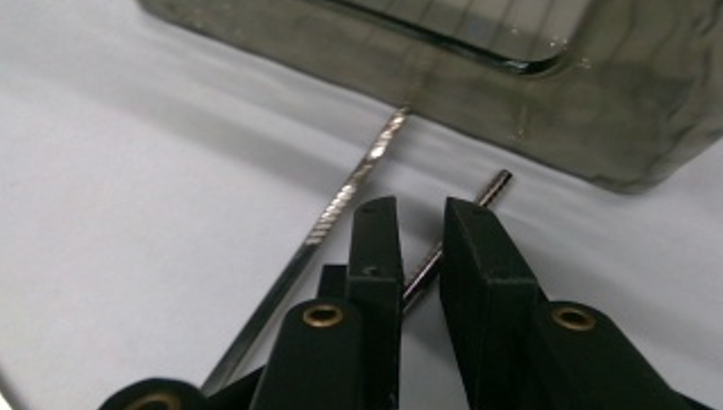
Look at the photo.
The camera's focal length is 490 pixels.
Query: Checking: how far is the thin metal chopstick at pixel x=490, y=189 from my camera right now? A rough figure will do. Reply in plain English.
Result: The range from the camera to the thin metal chopstick at pixel x=490, y=189 is 0.12m.
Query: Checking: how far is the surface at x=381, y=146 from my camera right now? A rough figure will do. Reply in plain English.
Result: The range from the camera to the surface at x=381, y=146 is 0.12m.
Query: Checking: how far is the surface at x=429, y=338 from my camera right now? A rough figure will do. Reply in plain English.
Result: The range from the camera to the surface at x=429, y=338 is 0.11m.
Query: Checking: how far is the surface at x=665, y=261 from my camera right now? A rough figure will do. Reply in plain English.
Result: The range from the camera to the surface at x=665, y=261 is 0.11m.
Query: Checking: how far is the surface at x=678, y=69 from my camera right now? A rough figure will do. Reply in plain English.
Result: The range from the camera to the surface at x=678, y=69 is 0.08m.
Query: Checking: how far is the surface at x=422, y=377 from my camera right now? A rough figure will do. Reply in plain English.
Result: The range from the camera to the surface at x=422, y=377 is 0.11m.
